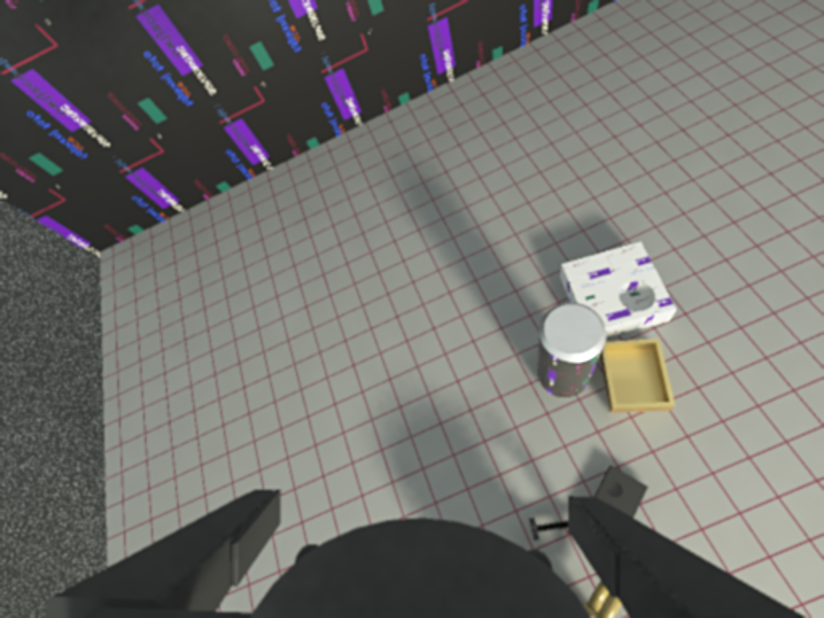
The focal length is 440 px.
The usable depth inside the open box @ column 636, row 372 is 17 mm.
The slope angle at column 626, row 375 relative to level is 0°.
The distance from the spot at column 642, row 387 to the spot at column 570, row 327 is 153 mm.
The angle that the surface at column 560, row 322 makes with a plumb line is 90°.
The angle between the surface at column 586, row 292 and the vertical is 90°.
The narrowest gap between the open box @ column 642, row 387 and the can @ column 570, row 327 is 14 mm.
